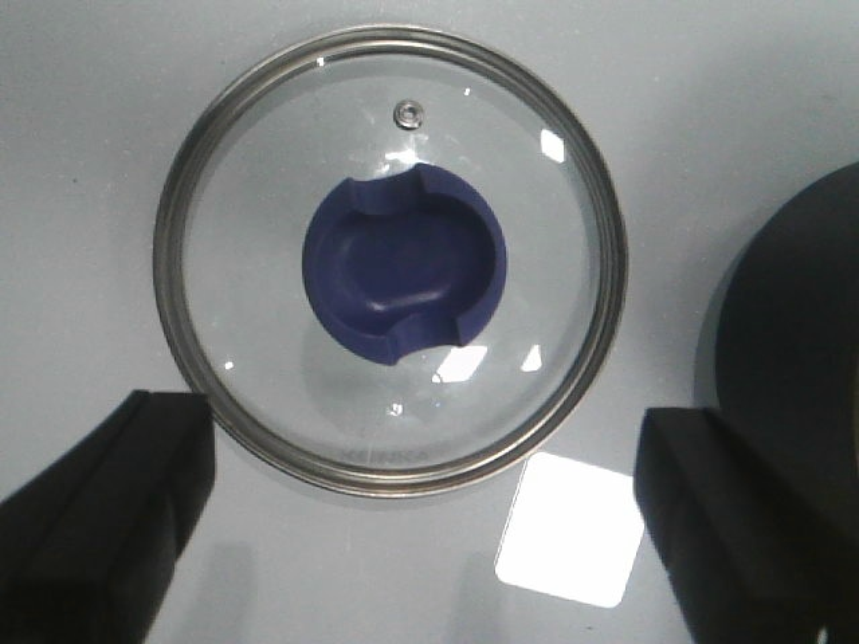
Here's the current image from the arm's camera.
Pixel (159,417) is 154 millimetres above the table.
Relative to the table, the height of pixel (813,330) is 63 millimetres.
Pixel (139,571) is 175 millimetres above the table.
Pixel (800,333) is 56 millimetres above the table.
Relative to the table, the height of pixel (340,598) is 0 millimetres.
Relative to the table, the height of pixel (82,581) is 183 millimetres.
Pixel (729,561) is 181 millimetres above the table.
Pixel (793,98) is 0 millimetres above the table.
